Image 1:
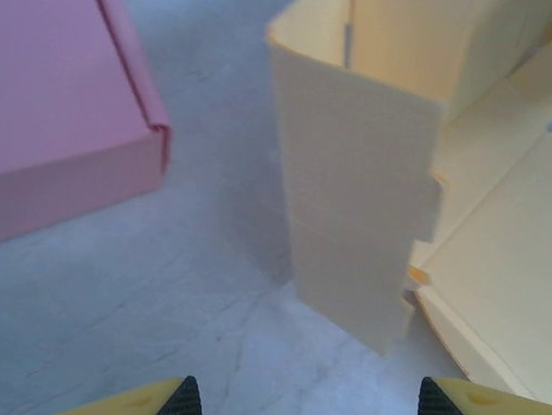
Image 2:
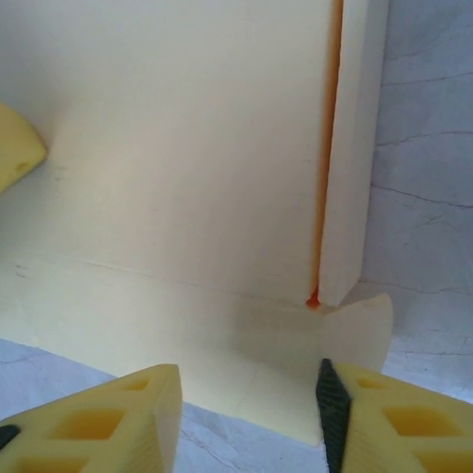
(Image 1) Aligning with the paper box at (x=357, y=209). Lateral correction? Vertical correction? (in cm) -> Right by 1.2 cm / up by 3.3 cm
